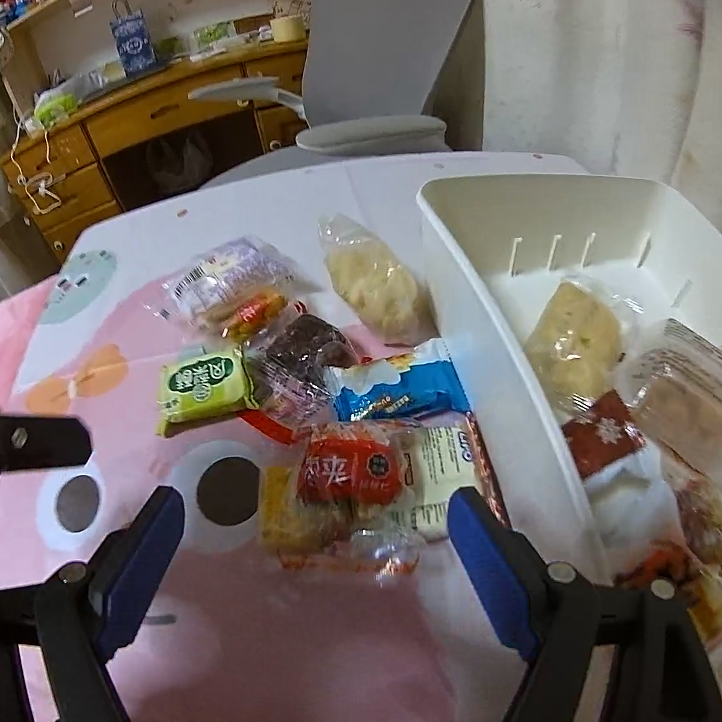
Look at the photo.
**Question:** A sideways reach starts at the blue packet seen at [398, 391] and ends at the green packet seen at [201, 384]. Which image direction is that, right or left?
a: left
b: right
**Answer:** a

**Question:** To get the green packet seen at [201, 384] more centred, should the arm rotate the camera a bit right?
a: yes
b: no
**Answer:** b

